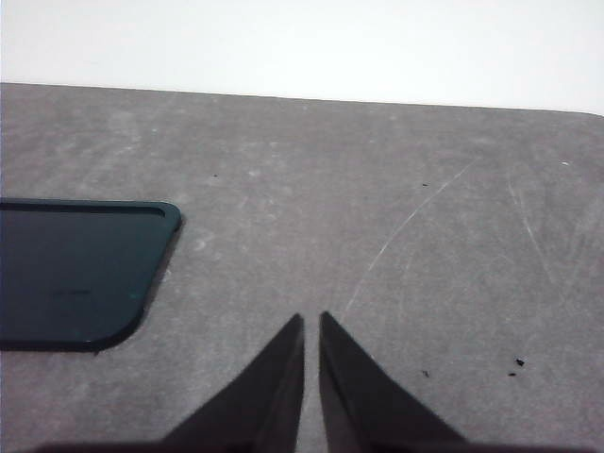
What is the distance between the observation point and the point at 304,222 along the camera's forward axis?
0.39m

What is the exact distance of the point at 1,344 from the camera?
0.25m

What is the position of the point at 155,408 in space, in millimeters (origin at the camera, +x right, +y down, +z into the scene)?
(-82, 97, 227)

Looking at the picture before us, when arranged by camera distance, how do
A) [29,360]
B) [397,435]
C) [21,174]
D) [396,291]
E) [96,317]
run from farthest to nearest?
[21,174]
[396,291]
[96,317]
[29,360]
[397,435]

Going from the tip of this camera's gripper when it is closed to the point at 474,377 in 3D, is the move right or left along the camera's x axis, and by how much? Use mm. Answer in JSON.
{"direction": "right", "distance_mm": 97}

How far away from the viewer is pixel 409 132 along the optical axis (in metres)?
0.60

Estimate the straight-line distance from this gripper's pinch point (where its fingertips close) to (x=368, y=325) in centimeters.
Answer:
17.1

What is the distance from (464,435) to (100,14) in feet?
2.29

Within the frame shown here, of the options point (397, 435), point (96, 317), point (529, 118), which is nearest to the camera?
point (397, 435)

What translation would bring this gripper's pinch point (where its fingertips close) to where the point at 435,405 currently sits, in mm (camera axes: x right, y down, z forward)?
(69, 70, 114)

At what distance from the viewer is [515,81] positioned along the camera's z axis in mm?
679

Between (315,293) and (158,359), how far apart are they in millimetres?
113

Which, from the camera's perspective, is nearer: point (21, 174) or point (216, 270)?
point (216, 270)

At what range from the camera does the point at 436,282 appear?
32.6cm

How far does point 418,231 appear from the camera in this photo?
1.266 feet

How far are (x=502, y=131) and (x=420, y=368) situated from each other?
1.566ft

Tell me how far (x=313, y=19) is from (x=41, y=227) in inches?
18.59

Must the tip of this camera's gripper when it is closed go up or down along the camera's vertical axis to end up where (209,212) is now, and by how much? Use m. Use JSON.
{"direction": "up", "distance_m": 0.041}

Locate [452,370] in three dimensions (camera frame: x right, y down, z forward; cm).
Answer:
(8.6, 8.8, 25.8)

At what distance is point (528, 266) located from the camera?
350mm

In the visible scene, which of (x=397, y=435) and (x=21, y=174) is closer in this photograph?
(x=397, y=435)

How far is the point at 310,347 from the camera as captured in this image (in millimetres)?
265

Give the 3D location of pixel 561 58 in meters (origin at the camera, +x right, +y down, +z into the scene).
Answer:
(0.389, -0.258, 0.660)

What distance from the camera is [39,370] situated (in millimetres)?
242

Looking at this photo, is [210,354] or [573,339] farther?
[573,339]

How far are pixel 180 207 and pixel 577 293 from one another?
0.34m

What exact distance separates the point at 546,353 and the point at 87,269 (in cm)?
31.9
